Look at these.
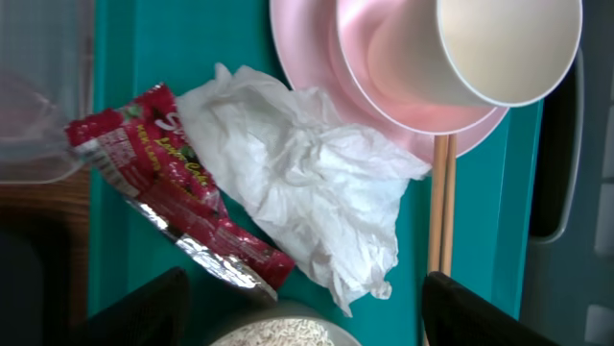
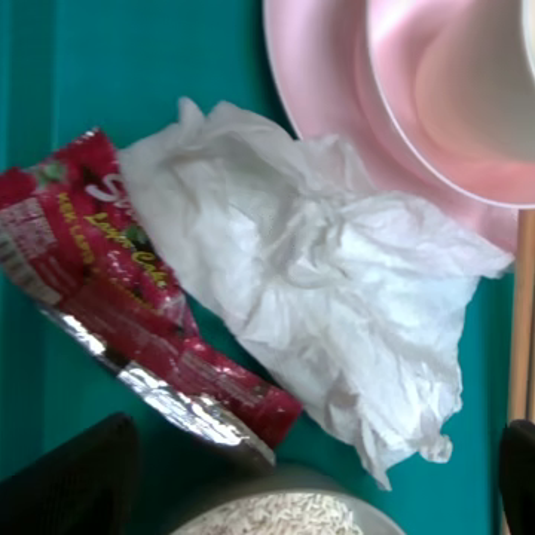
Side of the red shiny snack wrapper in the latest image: left.
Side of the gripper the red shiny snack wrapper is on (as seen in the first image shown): left
